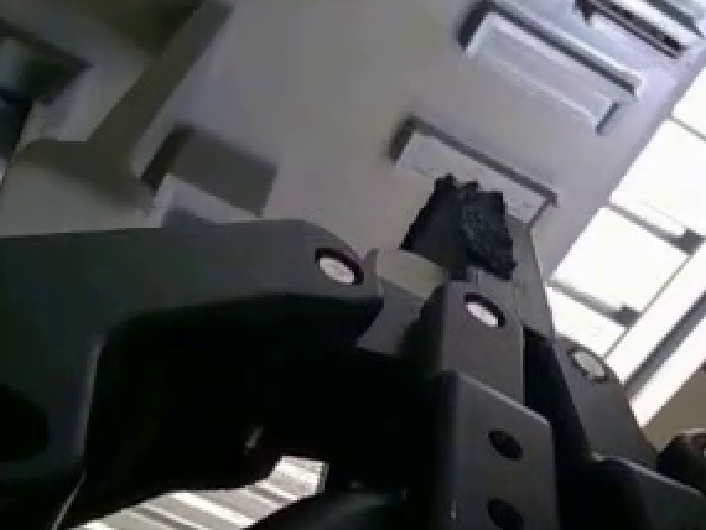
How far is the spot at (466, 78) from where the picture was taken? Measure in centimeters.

32.5

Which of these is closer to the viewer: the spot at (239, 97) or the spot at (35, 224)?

spot at (35, 224)

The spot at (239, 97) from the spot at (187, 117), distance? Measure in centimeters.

1.9

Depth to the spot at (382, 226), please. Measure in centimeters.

35.8

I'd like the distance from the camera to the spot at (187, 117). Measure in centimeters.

34.1

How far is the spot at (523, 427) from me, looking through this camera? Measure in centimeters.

9.5

